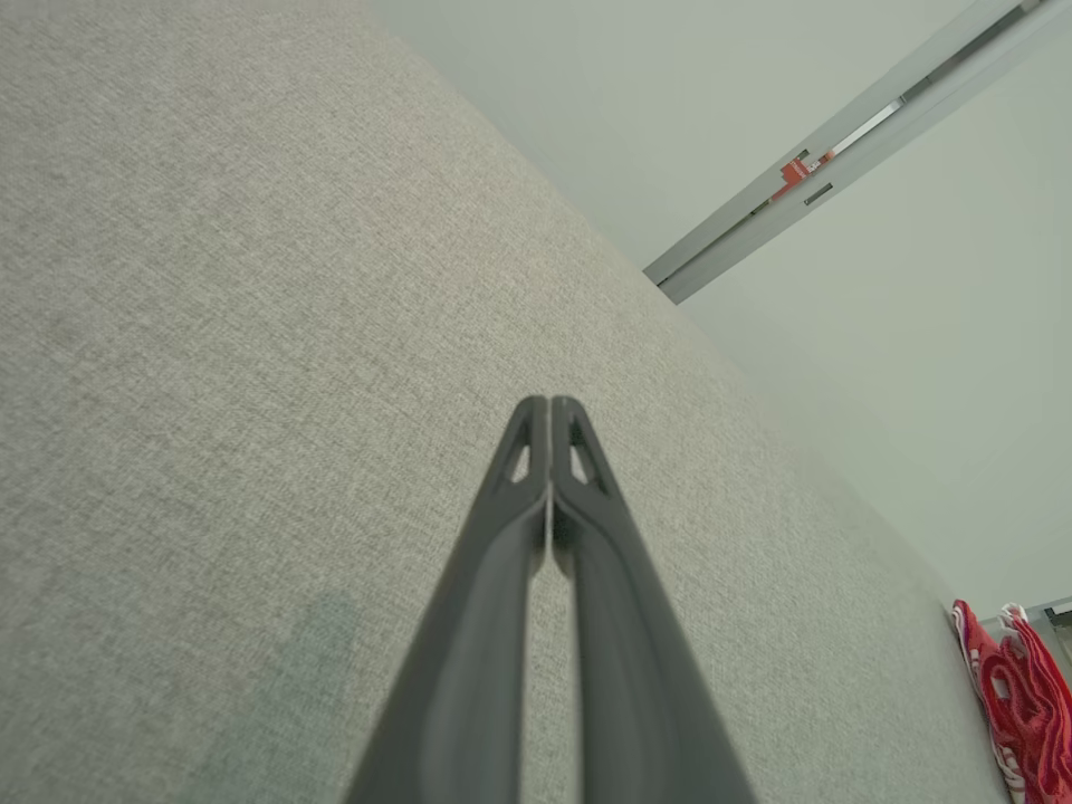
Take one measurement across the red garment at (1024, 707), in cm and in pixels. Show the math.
Physical size ~ 6.5 cm
Opposite edges: (988, 722), (1068, 690)
Size in pixels = sqrt((1068 - 988)**2 + (722 - 690)**2) = 86 px
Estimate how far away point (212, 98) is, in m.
0.21
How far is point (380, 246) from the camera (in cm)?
22.6
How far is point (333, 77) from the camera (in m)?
0.28
